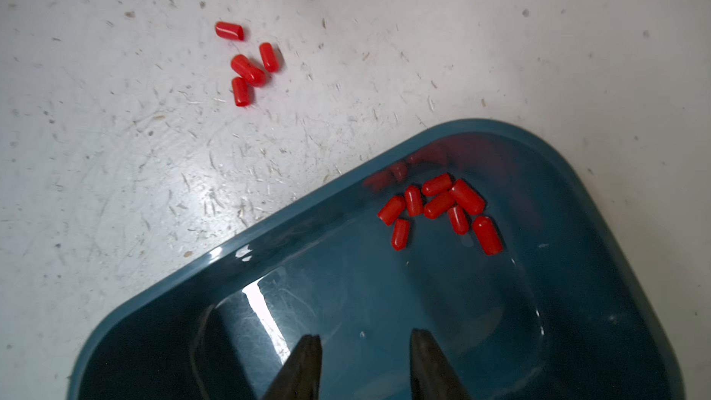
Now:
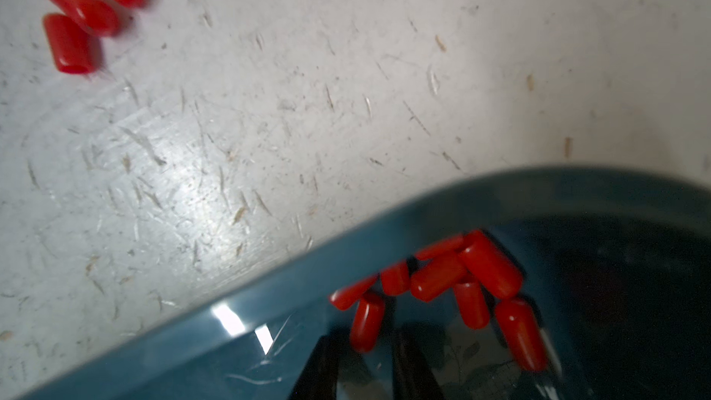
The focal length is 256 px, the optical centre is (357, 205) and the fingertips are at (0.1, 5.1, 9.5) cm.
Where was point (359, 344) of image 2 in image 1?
[396, 245]
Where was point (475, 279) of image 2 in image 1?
[458, 204]
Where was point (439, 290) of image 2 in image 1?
[439, 212]
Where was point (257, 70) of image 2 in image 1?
[336, 101]
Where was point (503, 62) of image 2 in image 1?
[467, 92]
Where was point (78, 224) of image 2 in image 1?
[235, 187]
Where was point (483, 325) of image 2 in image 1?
[464, 232]
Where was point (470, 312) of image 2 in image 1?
[457, 223]
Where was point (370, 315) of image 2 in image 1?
[401, 227]
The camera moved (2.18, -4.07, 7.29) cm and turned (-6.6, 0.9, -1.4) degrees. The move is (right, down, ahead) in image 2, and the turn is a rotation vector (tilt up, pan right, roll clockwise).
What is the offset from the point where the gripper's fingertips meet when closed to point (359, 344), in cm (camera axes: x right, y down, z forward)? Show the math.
In image 1: (396, 245)
Lens distortion: small
Corrected for the turn = (396, 245) rotated by (6.6, -0.9, 1.4) degrees = (391, 216)
Disparity in y = 216 - 344 = -128 px
Pixels from centre = 216 - 205 = 11 px
Depth = (focal length · move down - pixels from centre · move ahead) / disparity = (256 · (-4.07) - 11 · 7.29) / (-128) = (-1041.92 - 80.19) / (-128) = -1122.11 / (-128) = 8.8 cm
Right of the camera ≈ 0.1 cm
Down from the camera ≈ 4.4 cm
Offset = (right, down, depth) - fingertips = (0.1, 4.4, 8.8) - (0.1, 5.1, 9.5) = (0.0, -0.7, -0.7) cm
Between the fingers? yes
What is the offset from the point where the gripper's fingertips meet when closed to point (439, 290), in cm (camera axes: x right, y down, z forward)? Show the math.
In image 1: (439, 212)
Lens distortion: small
Corrected for the turn = (439, 212) rotated by (6.6, -0.9, 1.4) degrees = (435, 184)
Disparity in y = 184 - 290 = -106 px
Pixels from centre = 184 - 205 = -21 px
Depth = (focal length · move down - pixels from centre · move ahead) / disparity = (256 · (-4.07) - (-21) · 7.29) / (-106) = (-1041.92 - (-153.09)) / (-106) = -888.83 / (-106) = 8.4 cm
Right of the camera ≈ 2.7 cm
Down from the camera ≈ 2.6 cm
Offset = (right, down, depth) - fingertips = (2.7, 2.6, 8.4) - (0.1, 5.1, 9.5) = (2.6, -2.5, -1.1) cm
Between the fingers? no
